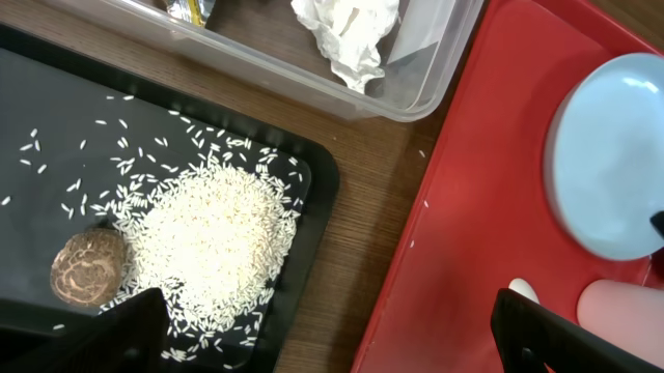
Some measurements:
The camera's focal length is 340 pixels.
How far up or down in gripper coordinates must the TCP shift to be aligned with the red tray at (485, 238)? down 9.6 centimetres
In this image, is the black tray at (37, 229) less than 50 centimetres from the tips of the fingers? yes
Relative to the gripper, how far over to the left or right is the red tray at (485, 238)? right 13.3 centimetres
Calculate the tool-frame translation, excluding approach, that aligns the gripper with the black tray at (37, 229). left 18.4 centimetres / down 4.4 centimetres
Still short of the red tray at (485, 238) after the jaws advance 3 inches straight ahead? yes
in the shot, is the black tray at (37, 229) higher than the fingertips yes
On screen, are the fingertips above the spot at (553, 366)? yes
